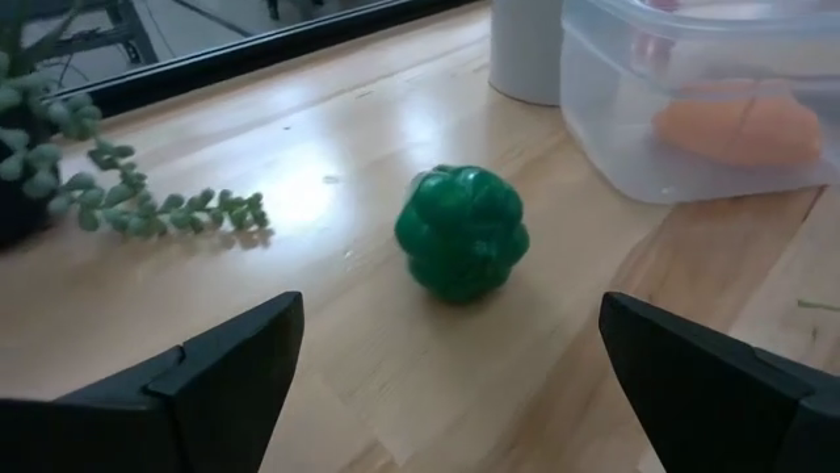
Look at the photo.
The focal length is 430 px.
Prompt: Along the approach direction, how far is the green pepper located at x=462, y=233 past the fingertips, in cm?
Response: about 3.6cm

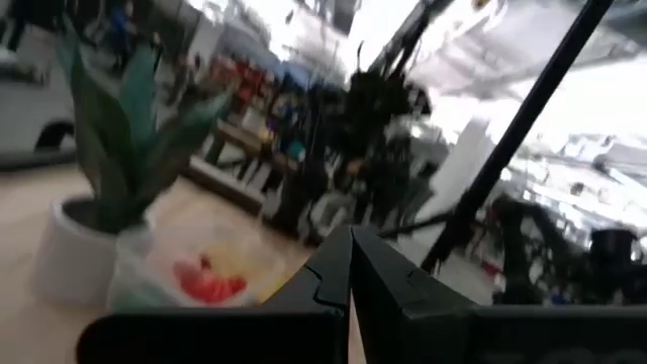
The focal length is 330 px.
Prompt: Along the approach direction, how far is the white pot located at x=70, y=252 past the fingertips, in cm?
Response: about 15.7cm

